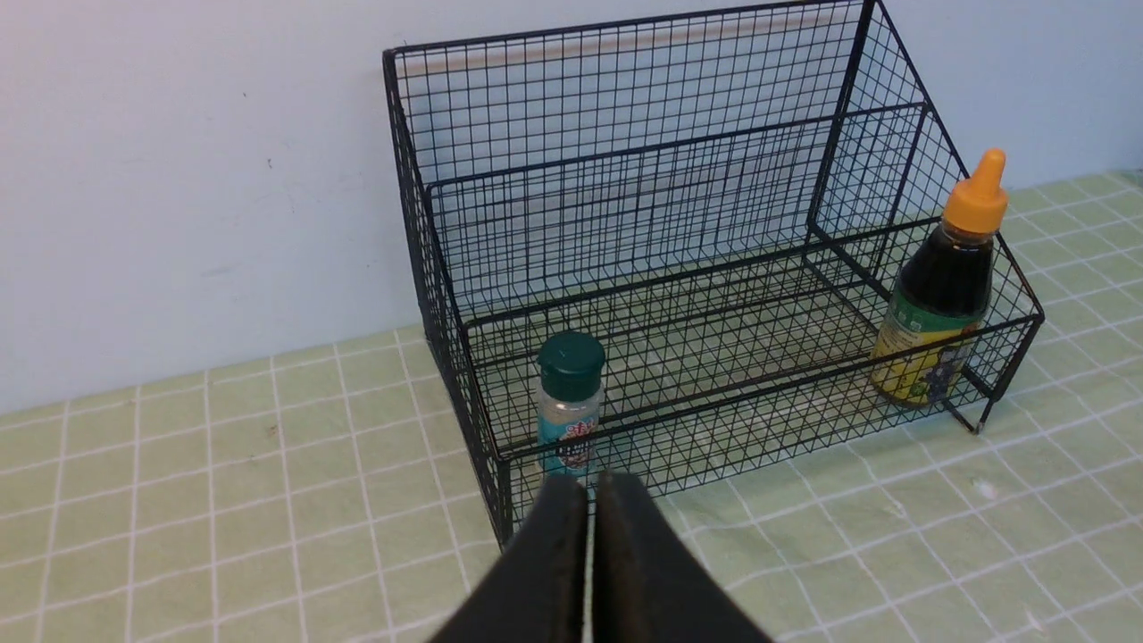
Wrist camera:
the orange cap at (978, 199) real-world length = 0.049 m.
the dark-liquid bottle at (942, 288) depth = 0.508 m.
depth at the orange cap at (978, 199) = 0.475 m.
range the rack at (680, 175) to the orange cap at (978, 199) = 0.246 m.
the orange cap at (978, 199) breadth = 0.028 m.
